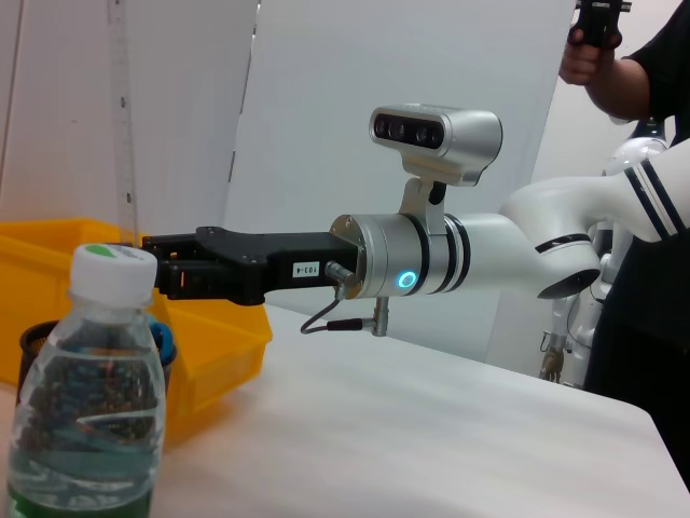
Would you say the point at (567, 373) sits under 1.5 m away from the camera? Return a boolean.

False

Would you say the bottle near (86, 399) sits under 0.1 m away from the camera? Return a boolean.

False

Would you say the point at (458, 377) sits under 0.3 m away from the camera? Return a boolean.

False

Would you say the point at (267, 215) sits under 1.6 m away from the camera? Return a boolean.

True

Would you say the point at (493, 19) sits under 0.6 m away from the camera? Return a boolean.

False

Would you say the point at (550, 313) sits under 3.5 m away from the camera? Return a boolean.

True

